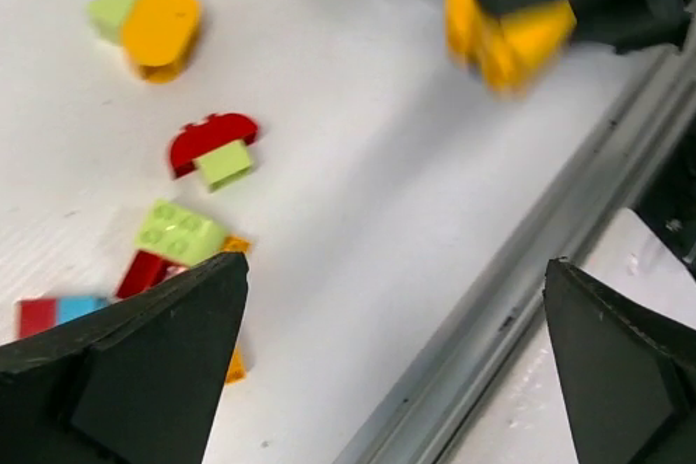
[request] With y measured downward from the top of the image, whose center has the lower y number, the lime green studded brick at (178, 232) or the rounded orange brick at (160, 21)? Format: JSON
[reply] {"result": "the rounded orange brick"}
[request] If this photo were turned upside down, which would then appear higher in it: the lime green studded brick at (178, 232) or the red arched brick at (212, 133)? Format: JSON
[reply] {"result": "the lime green studded brick"}
